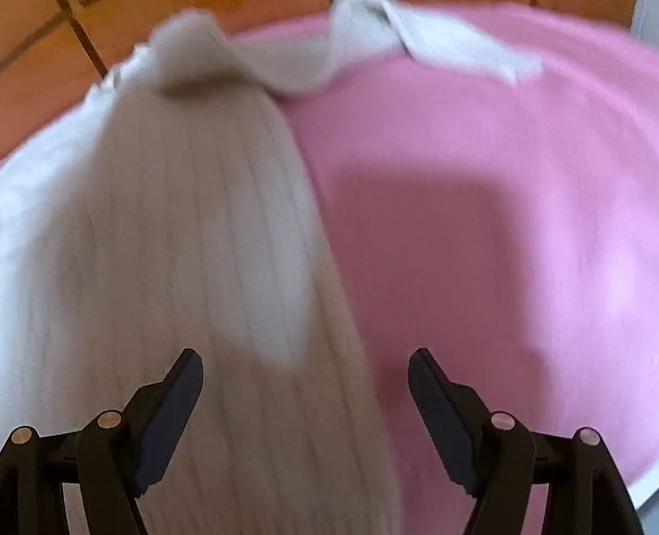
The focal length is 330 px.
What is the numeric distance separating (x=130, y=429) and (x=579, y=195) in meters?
0.24

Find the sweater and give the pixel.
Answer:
(168, 231)

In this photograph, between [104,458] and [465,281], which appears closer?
[104,458]

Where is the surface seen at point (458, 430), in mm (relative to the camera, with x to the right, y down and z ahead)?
(34, 42, 75)

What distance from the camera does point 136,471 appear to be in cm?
5.6

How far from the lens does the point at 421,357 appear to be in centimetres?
10.4

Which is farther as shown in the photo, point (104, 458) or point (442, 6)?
point (442, 6)

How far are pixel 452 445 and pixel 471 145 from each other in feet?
0.64

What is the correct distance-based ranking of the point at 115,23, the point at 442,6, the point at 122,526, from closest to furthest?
the point at 122,526 → the point at 115,23 → the point at 442,6

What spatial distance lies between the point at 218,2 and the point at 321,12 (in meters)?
0.15

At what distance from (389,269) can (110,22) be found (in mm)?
511

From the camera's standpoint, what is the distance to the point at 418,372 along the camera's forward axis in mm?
105

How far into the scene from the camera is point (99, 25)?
0.30 meters

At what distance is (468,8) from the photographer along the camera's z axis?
1.258 ft

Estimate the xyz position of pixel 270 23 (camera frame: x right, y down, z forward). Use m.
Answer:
(-0.079, -0.360, 0.387)

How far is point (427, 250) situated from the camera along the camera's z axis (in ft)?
0.57

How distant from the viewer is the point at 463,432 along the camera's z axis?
72 millimetres

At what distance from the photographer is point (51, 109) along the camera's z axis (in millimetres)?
377
